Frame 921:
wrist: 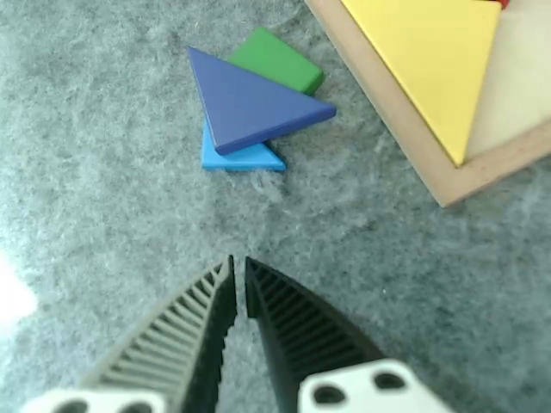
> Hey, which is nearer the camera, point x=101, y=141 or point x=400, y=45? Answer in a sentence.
Of the two, point x=101, y=141 and point x=400, y=45, the one nearest the camera is point x=400, y=45.
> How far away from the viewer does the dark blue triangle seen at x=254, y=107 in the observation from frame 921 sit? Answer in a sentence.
The distance between the lens and the dark blue triangle seen at x=254, y=107 in the observation from frame 921 is 142 mm.
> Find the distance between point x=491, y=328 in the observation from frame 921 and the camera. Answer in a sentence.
The camera depth at point x=491, y=328 in the observation from frame 921 is 134 mm.
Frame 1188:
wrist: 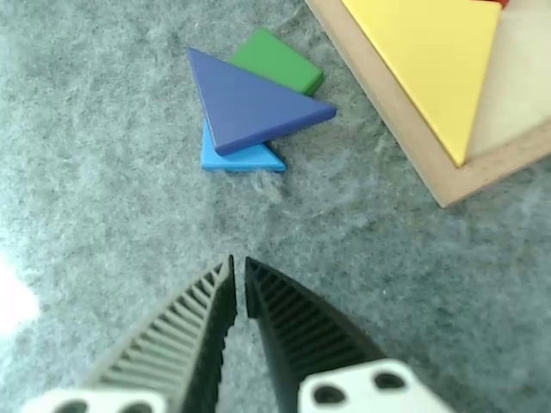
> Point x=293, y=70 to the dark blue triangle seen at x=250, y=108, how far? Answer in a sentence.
Measured in 3D, the distance from point x=293, y=70 to the dark blue triangle seen at x=250, y=108 is 28 mm.
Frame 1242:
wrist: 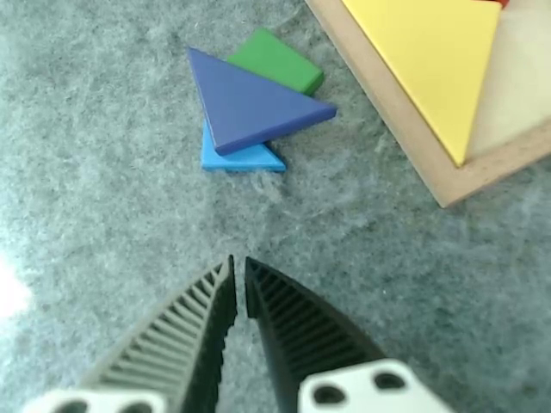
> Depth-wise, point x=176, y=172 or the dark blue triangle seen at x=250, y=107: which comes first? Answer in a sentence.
Between the dark blue triangle seen at x=250, y=107 and point x=176, y=172, the nearer to the camera turns out to be the dark blue triangle seen at x=250, y=107.
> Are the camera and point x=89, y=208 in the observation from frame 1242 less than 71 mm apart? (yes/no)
no
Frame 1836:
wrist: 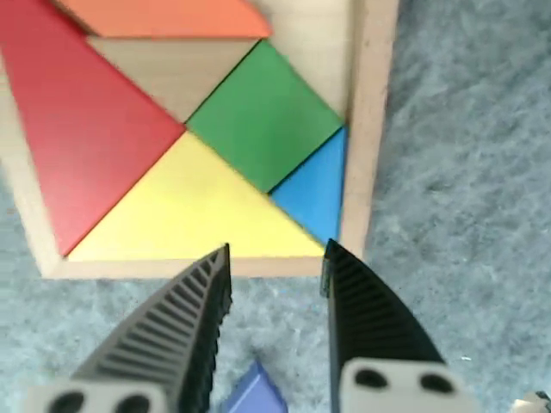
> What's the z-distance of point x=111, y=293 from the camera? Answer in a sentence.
The estimated depth of point x=111, y=293 from the camera is 154 mm.
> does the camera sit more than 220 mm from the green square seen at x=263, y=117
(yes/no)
no
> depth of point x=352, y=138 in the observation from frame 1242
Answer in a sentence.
The estimated depth of point x=352, y=138 in the observation from frame 1242 from the camera is 152 mm.
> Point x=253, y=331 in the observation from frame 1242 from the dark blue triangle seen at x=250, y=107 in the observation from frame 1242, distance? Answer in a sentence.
The distance from point x=253, y=331 in the observation from frame 1242 to the dark blue triangle seen at x=250, y=107 in the observation from frame 1242 is 82 mm.
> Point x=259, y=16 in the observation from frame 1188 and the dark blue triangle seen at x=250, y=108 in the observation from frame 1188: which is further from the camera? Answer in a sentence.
Of point x=259, y=16 in the observation from frame 1188 and the dark blue triangle seen at x=250, y=108 in the observation from frame 1188, the more distant from the viewpoint is point x=259, y=16 in the observation from frame 1188.
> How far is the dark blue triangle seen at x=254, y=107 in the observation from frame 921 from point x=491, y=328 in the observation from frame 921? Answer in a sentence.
Going straight from the dark blue triangle seen at x=254, y=107 in the observation from frame 921 to point x=491, y=328 in the observation from frame 921 covers 113 mm.
